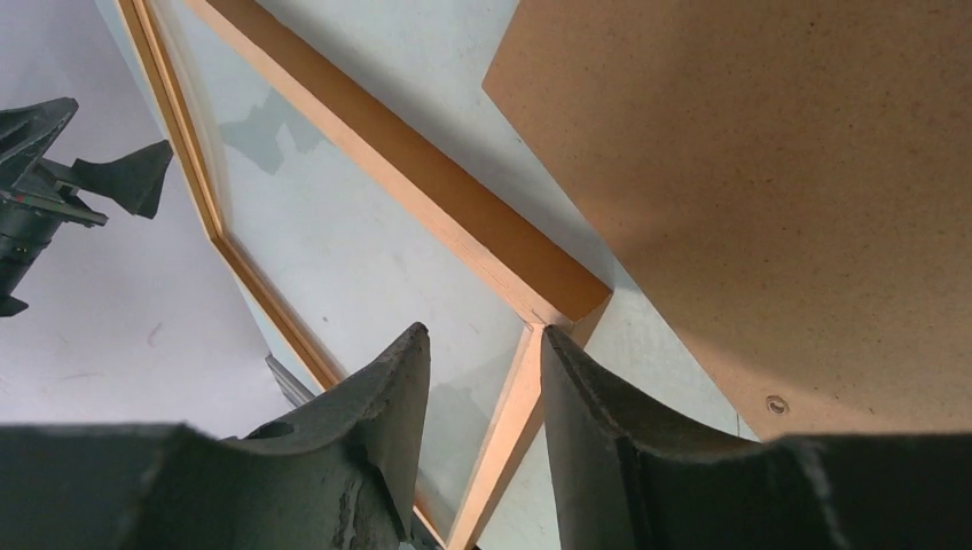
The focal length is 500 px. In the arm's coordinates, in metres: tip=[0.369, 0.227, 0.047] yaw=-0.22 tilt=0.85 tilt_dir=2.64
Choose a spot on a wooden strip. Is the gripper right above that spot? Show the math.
Wooden strip: pixel (551, 291)
Going straight down, the gripper lands at: (518, 309)
Error right in the picture ≈ 0.008 m
Error up in the picture ≈ 0.010 m
Picture right, in the arm's axes = (cos(yaw), sin(yaw)) = (cos(-0.22), sin(-0.22)) = (0.976, -0.218)
Picture up, in the arm's axes = (-sin(yaw), cos(yaw)) = (0.218, 0.976)
Move = error right × picture right + error up × picture up = 0.008 × (0.976, -0.218) + 0.010 × (0.218, 0.976) = (0.010, 0.008) m
New position = tip + move = (0.369, 0.227) + (0.010, 0.008) = (0.379, 0.235) m
Length of the move = √(0.010² + 0.008²) = 0.013 m
Lined up (within 0.02 m)? 0.013 < 0.02, so yes
